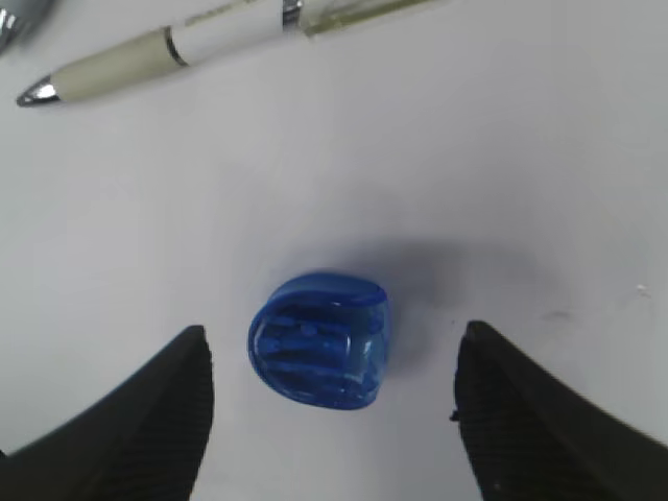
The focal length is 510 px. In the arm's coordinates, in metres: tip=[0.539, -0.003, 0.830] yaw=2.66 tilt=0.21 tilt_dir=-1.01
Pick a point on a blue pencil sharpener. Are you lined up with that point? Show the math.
Blue pencil sharpener: pixel (321, 342)
Spot straight below the gripper: (345, 293)
Offset right in the image ≈ -0.006 m
Offset up in the image ≈ -0.014 m
Image right, in the arm's axes = (cos(yaw), sin(yaw)) = (cos(2.66), sin(2.66)) = (-0.886, 0.463)
Image up, in the arm's axes = (-sin(yaw), cos(yaw)) = (-0.463, -0.886)
Move = offset right × image right + offset up × image up = -0.006 × (-0.886, 0.463) + (-0.014) × (-0.463, -0.886) = (0.012, 0.010) m
Goal = tip + move = (0.539, -0.003) + (0.012, 0.010) = (0.551, 0.007) m
Length of the move = √(0.012² + 0.010²) = 0.016 m
Lined up (within 0.02 m)? 0.016 < 0.02, so yes
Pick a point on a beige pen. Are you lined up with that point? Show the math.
Beige pen: pixel (177, 47)
Spot straight below the gripper: (345, 293)
Offset right in the image ≈ -0.051 m
Offset up in the image ≈ 0.065 m
Image right, in the arm's axes = (cos(yaw), sin(yaw)) = (cos(2.66), sin(2.66)) = (-0.886, 0.463)
Image up, in the arm's axes = (-sin(yaw), cos(yaw)) = (-0.463, -0.886)
Move = offset right × image right + offset up × image up = -0.051 × (-0.886, 0.463) + 0.065 × (-0.463, -0.886) = (0.015, -0.081) m
Goal = tip + move = (0.539, -0.003) + (0.015, -0.081) = (0.554, -0.084) m
Length of the move = √(0.015² + (-0.081)²) = 0.082 m
Lined up (within 0.02 m)? 0.082 ≥ 0.02, so no
